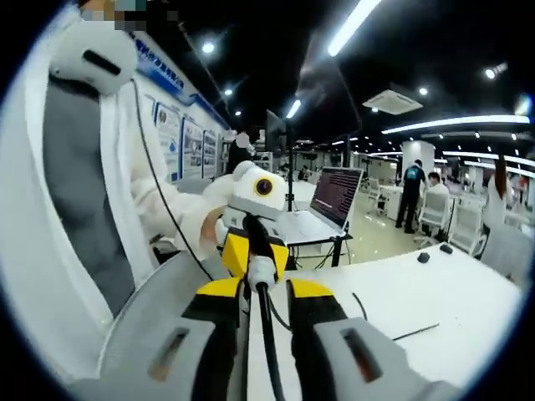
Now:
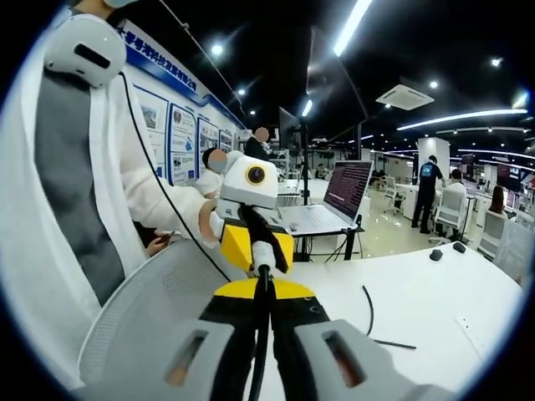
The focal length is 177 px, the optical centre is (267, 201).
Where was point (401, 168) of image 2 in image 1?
[384, 169]
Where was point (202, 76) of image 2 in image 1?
[191, 74]
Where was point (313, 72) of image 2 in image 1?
[306, 75]
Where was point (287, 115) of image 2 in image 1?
[274, 117]
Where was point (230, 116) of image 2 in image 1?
[215, 116]
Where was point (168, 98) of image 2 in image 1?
[155, 96]
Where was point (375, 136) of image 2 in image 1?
[360, 139]
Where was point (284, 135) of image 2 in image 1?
[270, 138]
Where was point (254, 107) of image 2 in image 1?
[240, 107]
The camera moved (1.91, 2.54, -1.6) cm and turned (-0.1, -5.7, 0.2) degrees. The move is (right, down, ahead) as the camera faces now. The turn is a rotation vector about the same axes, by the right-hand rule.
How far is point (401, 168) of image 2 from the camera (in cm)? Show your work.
Match in image 1: (384, 169)
Lens distortion: too large to triangulate
Depth ≈ 431.5 cm
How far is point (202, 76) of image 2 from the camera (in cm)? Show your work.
Match in image 1: (191, 74)
Lens distortion: too large to triangulate
Depth ≈ 231.1 cm
